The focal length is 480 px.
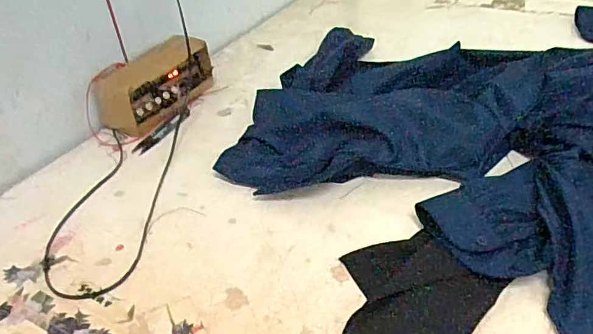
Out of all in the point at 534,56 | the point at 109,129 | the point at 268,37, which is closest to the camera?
the point at 534,56

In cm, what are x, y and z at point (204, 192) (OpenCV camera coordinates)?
(-11.1, 3.1, 58.2)

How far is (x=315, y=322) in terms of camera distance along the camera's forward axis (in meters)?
0.430

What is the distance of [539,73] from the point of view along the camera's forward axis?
605 mm

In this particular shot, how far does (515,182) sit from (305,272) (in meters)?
0.245

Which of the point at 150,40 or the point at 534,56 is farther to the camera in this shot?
the point at 150,40

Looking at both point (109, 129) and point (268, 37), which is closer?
point (109, 129)

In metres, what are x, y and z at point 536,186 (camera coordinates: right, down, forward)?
(0.250, 0.021, 0.500)

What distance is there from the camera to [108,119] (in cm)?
69.2

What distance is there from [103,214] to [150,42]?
1.030 feet

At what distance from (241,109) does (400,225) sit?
1.090ft

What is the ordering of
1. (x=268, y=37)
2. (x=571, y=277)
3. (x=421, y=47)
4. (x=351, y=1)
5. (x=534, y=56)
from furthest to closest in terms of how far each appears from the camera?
(x=351, y=1)
(x=268, y=37)
(x=421, y=47)
(x=534, y=56)
(x=571, y=277)

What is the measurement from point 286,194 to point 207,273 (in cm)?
13.6

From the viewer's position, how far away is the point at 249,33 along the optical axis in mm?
959

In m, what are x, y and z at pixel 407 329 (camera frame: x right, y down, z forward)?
(0.095, 0.139, 0.411)

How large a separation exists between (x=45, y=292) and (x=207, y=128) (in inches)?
11.80

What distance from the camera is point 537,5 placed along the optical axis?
945 mm

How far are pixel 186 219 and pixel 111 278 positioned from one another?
0.335ft

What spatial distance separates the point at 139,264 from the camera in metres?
0.503

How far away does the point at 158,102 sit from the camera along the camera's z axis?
71.7 centimetres

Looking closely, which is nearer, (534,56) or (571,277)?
(571,277)

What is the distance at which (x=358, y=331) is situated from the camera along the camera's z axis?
41.3cm

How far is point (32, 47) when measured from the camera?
615 mm
